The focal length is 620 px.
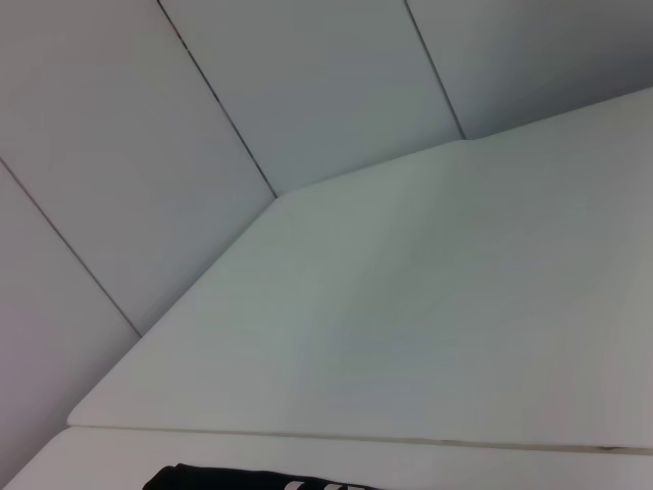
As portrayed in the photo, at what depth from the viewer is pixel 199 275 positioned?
1.05 metres

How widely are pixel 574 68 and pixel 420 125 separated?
238 millimetres

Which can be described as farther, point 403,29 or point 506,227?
point 403,29

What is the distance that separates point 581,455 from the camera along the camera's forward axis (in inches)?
15.11

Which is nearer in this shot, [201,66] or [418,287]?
[418,287]

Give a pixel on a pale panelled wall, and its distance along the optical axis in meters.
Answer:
(256, 92), 1.067 meters

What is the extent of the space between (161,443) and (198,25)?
2.272 ft

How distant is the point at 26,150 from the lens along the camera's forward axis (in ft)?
2.81

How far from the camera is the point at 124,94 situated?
0.97 m

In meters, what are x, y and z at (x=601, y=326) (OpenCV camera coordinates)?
(0.203, 0.059, 0.470)

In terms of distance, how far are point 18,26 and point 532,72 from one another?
70.9cm

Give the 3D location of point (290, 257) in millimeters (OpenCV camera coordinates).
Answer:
(-62, 15, 904)

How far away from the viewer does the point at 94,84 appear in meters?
0.93

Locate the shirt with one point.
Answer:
(205, 478)

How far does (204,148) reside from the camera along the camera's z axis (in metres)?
1.08

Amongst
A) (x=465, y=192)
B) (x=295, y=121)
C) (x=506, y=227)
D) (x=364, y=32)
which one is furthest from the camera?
(x=295, y=121)

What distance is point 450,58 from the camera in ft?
2.94

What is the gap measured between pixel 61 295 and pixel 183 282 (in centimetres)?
20.0

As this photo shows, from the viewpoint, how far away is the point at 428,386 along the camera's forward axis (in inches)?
20.07
